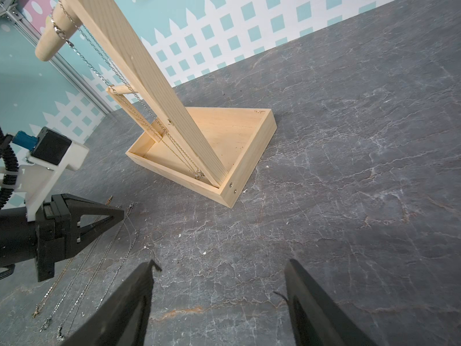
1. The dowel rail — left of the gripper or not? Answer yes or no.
Yes
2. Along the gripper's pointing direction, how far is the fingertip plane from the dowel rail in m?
About 0.175 metres
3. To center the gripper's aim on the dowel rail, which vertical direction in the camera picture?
Up
